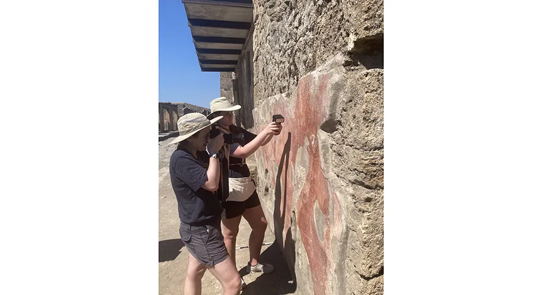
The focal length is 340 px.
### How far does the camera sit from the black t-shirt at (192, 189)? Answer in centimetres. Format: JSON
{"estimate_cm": 226}

